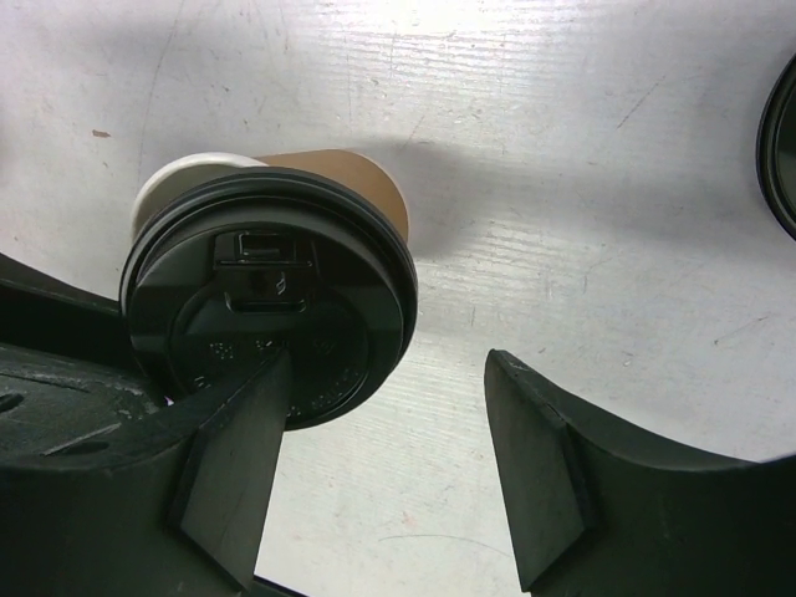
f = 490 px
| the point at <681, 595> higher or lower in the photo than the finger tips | Lower. |
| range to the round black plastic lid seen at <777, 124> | 15 centimeters. |
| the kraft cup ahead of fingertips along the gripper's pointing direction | 9 centimeters. |
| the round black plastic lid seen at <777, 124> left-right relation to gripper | Right. |
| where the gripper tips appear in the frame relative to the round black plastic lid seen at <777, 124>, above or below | Below. |
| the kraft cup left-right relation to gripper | Left. |
